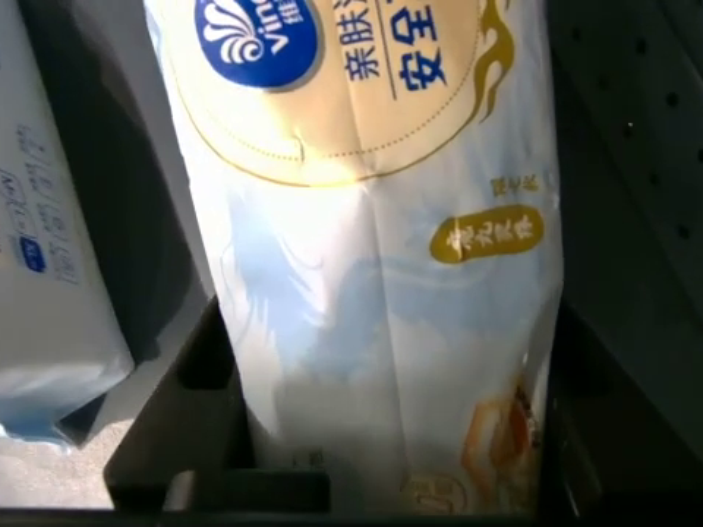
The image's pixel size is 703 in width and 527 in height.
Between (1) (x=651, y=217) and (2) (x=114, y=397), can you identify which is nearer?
(2) (x=114, y=397)

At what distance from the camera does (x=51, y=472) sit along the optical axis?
0.169 metres

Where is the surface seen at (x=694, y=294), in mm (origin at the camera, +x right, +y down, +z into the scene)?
(146, 13, 209)

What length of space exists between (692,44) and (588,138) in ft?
0.177

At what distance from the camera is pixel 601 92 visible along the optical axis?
219mm

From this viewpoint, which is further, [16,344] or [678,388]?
[678,388]

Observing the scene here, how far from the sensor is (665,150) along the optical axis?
0.201m

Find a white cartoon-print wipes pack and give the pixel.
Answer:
(371, 264)

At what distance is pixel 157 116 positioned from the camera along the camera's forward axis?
198 mm

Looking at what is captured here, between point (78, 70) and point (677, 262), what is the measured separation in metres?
0.269

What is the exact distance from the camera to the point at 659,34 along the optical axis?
0.189 m

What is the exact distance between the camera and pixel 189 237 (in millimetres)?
189

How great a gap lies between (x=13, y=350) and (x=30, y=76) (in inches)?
4.07

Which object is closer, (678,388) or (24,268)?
(24,268)

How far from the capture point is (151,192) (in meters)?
0.192

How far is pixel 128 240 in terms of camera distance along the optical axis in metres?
0.188

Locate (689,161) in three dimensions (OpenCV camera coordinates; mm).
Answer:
(133, -40, 194)

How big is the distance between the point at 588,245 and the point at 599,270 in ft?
0.039
